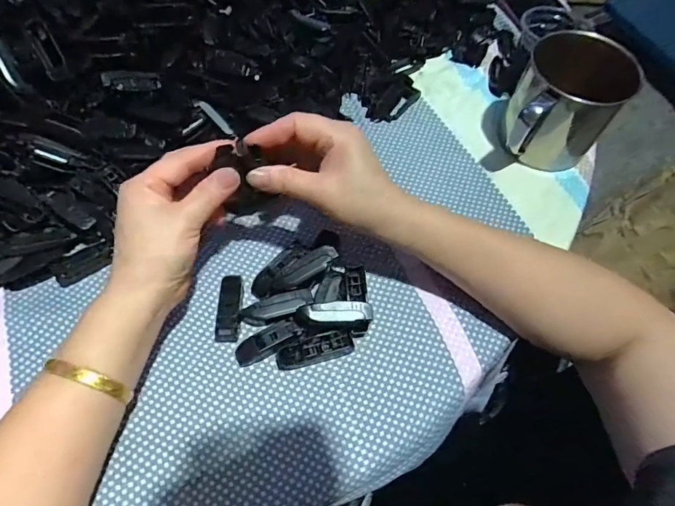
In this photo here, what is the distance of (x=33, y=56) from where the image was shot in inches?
13.85

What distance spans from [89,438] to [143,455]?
0.154 ft

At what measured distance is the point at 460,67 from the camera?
0.51 m

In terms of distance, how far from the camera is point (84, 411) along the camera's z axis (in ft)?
0.86

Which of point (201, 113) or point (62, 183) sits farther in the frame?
point (201, 113)

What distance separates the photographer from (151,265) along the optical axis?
27.4cm

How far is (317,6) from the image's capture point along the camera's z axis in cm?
45.9

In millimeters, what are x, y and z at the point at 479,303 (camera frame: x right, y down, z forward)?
(112, 40, 348)

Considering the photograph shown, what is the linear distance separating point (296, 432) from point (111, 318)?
0.14 meters

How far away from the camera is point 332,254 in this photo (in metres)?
0.34

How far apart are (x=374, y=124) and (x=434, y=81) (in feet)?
0.33

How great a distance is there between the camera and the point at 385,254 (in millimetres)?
381

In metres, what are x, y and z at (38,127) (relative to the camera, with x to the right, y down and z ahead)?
(-0.244, -0.103, 0.361)

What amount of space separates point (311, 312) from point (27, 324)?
222 millimetres

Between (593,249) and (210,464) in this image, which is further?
(593,249)

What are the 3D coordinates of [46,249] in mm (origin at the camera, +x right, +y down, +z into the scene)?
(-236, -3, 357)

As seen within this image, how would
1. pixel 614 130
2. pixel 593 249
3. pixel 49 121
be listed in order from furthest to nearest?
1. pixel 614 130
2. pixel 593 249
3. pixel 49 121

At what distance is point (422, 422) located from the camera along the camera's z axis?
1.045 feet

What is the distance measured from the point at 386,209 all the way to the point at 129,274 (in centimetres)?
17.2

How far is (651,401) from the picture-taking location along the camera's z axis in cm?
30.1

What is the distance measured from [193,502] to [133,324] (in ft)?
0.40

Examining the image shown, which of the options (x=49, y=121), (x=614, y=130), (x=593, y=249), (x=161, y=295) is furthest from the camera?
(x=614, y=130)

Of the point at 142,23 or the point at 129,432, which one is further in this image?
the point at 142,23
